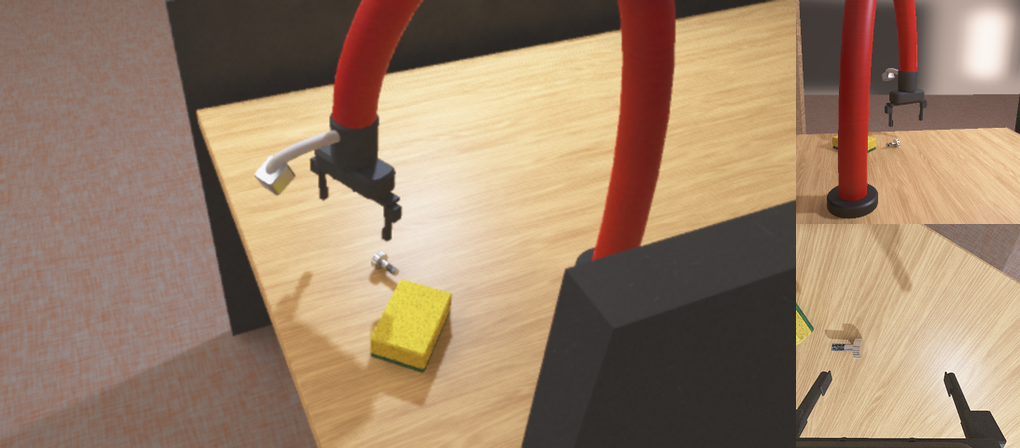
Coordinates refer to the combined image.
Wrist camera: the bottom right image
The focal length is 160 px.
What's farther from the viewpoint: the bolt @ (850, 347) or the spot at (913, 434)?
Farther: the spot at (913, 434)
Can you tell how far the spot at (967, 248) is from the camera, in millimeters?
Maybe 716 mm.
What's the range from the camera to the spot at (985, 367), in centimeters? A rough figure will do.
Estimated at 23 cm.
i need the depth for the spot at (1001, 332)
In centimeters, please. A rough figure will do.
Close to 21 cm.
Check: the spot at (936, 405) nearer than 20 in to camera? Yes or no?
yes
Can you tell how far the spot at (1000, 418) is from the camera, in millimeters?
292 mm.
